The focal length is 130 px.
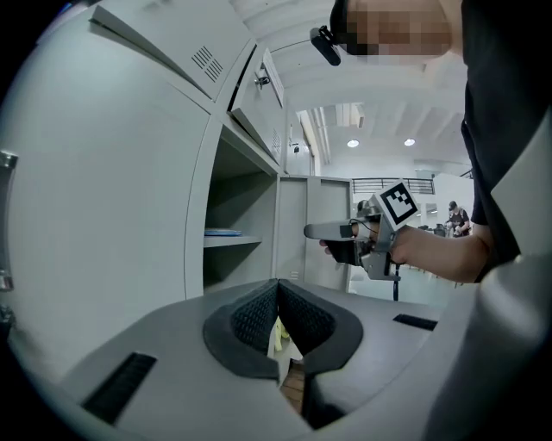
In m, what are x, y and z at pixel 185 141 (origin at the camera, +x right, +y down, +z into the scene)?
(-0.124, -0.106, 0.140)

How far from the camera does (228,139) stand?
0.769 ft

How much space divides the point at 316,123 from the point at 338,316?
186.62 inches

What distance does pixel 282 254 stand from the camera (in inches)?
16.23

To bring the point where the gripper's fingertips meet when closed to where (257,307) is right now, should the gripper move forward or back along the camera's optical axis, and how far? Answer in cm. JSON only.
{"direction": "back", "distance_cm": 3.2}

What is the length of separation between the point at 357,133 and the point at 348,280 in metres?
5.141

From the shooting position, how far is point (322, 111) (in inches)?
119.49

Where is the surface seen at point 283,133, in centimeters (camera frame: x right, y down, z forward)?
(2.4, -33.5, 45.2)

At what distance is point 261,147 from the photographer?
321 millimetres

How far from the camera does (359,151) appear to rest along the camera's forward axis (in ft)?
13.567

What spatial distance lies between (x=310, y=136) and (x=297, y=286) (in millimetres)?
4687

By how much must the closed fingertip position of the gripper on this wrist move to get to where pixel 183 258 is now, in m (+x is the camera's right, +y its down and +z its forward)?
(-0.131, -0.002, 0.036)

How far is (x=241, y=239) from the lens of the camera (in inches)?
13.50

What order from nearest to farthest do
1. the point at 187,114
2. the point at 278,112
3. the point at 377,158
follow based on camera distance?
the point at 187,114 < the point at 278,112 < the point at 377,158

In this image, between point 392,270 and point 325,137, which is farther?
point 325,137

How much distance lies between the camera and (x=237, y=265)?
0.481 m

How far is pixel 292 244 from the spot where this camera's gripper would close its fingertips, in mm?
304

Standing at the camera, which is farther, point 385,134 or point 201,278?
point 385,134

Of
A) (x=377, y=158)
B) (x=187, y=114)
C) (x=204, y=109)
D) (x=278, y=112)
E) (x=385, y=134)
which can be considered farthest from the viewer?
(x=377, y=158)

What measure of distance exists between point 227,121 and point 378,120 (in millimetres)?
4996

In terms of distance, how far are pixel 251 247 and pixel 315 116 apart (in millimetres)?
4401

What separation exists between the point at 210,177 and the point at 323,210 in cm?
34.6

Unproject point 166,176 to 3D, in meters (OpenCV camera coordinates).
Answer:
(-0.132, -0.052, 0.124)

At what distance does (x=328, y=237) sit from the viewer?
0.683 feet

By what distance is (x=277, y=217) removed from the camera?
16.33 inches

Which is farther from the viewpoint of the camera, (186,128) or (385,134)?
(385,134)

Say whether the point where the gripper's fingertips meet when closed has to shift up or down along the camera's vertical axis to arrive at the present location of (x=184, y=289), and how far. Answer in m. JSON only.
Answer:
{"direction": "down", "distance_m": 0.042}
